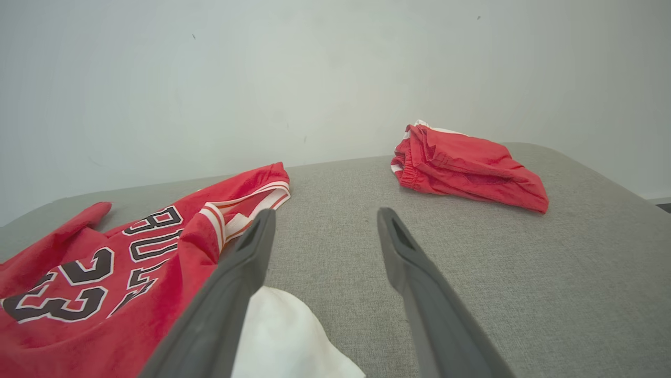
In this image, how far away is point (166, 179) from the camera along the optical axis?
0.652m

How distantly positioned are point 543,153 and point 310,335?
0.454 metres

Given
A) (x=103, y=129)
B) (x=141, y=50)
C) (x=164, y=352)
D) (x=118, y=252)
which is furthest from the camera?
(x=103, y=129)

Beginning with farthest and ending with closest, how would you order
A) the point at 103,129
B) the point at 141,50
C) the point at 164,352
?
1. the point at 103,129
2. the point at 141,50
3. the point at 164,352

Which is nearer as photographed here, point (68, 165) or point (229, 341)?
point (229, 341)

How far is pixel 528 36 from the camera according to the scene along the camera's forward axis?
18.97 inches

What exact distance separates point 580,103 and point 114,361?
0.815 metres

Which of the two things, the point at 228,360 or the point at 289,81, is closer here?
the point at 228,360

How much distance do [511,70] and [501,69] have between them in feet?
0.066

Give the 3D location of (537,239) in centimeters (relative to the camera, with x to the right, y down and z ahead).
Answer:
(18.2, 4.7, 23.3)

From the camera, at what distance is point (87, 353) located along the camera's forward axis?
0.167 meters

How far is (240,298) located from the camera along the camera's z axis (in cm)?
7.3

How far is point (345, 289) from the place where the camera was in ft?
0.693

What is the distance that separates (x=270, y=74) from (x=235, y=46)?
84 mm

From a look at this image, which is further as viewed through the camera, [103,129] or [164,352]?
[103,129]

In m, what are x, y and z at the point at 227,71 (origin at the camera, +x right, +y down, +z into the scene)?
(-0.226, -0.241, 0.530)

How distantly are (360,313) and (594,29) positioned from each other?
26.63 inches

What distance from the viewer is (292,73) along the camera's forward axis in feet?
1.737

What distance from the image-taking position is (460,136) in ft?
1.202

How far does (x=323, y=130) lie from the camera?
58.5 cm

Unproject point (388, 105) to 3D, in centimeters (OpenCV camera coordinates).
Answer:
(11.0, -17.6, 55.4)

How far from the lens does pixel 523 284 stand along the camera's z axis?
19.7cm

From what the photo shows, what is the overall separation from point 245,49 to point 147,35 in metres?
0.202
